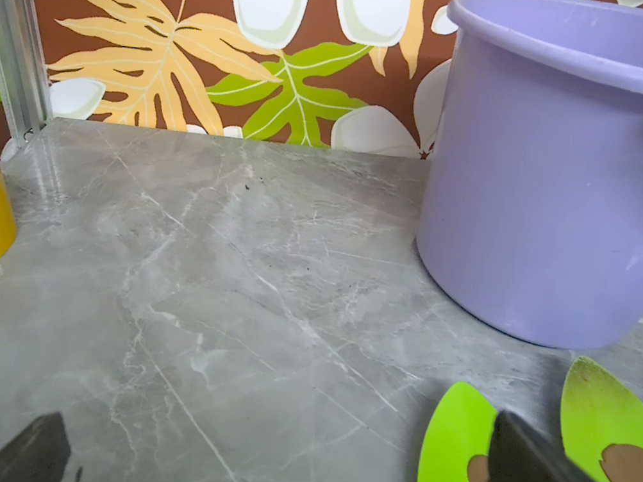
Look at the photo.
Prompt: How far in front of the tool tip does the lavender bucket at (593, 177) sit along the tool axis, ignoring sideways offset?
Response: 5.2 in

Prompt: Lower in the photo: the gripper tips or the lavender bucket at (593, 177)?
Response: The gripper tips

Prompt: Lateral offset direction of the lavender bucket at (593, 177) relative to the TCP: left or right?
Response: Right

